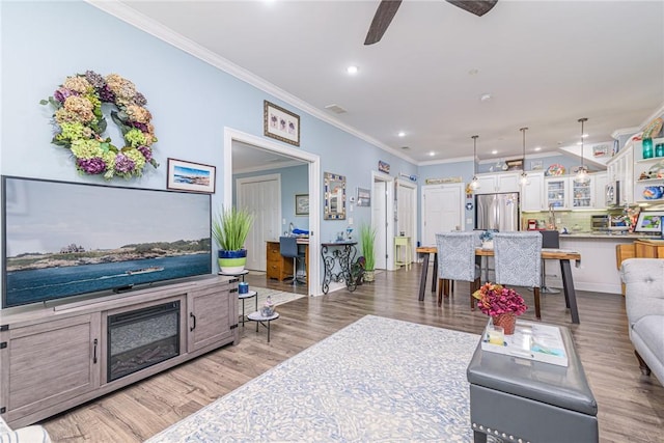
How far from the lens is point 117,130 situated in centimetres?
231

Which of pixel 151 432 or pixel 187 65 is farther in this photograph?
pixel 187 65

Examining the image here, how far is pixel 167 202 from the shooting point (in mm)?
2480

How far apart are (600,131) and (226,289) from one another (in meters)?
6.93

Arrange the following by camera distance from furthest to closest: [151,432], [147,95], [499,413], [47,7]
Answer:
[147,95], [47,7], [151,432], [499,413]

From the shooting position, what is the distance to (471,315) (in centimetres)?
362

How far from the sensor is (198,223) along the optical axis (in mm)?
2711

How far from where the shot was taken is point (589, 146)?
20.9 feet

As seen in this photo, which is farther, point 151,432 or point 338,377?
point 338,377

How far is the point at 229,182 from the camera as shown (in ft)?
10.6

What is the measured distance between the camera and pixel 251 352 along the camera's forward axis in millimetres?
2656

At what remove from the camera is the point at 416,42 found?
2.83 meters

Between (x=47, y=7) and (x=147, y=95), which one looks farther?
(x=147, y=95)

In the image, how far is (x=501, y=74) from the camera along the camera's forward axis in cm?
343

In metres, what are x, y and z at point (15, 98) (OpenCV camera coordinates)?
(-2.00, -0.78, 1.86)

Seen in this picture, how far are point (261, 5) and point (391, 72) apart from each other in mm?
1616

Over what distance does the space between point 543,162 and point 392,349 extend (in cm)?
694

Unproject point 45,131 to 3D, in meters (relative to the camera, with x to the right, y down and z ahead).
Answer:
(-1.92, -0.60, 1.98)

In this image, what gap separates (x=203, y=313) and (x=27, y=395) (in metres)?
1.08

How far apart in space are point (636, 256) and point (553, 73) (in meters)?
2.89

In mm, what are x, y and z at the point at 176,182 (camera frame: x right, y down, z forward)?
(-1431, -364, 2727)

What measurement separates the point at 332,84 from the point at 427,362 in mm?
3243

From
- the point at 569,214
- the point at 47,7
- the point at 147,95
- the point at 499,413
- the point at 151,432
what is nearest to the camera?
the point at 499,413
